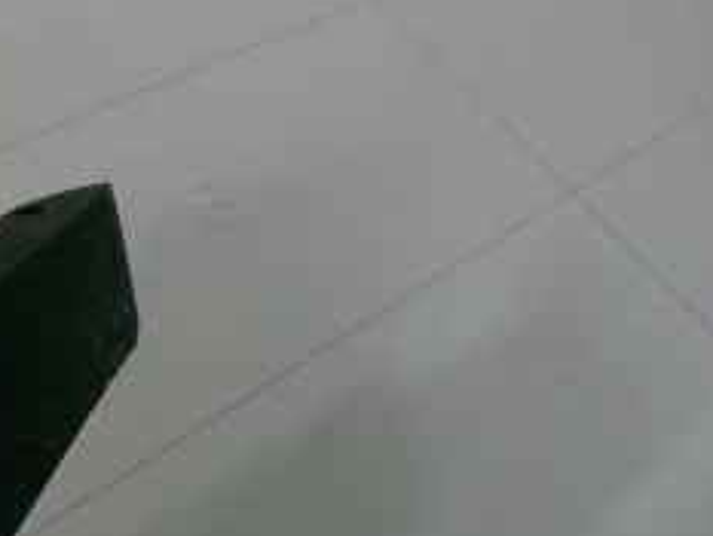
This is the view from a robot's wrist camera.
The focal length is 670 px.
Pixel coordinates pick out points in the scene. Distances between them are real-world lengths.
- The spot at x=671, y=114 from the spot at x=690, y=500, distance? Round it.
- 11cm
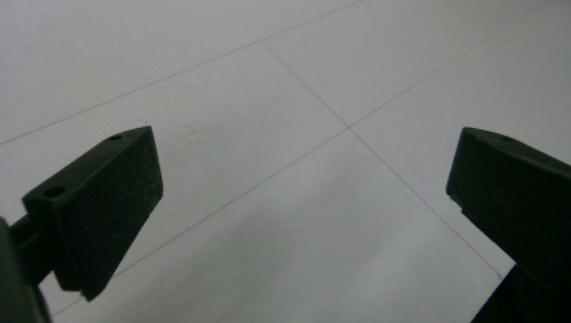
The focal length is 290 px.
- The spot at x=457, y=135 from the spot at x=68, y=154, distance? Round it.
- 22cm
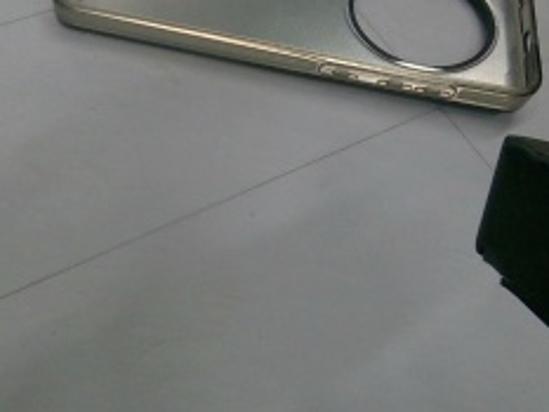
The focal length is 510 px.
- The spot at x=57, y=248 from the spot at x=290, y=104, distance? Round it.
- 9cm
